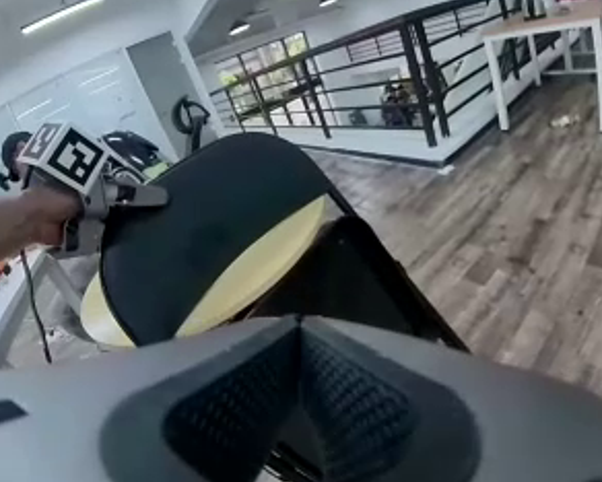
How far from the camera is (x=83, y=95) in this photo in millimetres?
3967

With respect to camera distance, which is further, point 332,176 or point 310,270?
point 332,176

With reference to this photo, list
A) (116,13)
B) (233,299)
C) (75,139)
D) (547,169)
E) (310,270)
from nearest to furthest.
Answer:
(75,139)
(233,299)
(310,270)
(547,169)
(116,13)

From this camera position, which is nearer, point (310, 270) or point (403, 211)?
point (310, 270)

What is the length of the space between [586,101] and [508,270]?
1.913m

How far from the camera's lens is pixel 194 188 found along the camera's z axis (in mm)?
489

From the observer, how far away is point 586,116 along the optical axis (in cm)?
158.7

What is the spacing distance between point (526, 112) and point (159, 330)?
2767 millimetres

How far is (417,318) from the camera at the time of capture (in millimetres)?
703

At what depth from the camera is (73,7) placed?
270.2 centimetres

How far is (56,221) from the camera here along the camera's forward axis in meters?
0.328

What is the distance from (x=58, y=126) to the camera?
0.293 meters

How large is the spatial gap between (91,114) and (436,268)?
5270 mm

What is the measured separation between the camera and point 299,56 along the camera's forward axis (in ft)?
8.082

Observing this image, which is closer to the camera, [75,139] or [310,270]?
[75,139]

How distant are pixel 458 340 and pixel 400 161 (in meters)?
1.685

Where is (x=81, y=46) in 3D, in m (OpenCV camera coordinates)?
(-3.523, -2.855, 3.630)

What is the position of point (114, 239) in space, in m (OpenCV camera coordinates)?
(-0.258, 0.007, 0.401)

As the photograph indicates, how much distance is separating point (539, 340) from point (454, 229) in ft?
2.239

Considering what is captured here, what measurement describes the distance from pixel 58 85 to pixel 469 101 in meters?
5.573

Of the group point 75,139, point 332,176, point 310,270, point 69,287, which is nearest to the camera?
point 75,139

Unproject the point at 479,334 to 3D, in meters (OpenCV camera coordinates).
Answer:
(0.585, 0.333, 0.967)

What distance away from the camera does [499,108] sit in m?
1.836
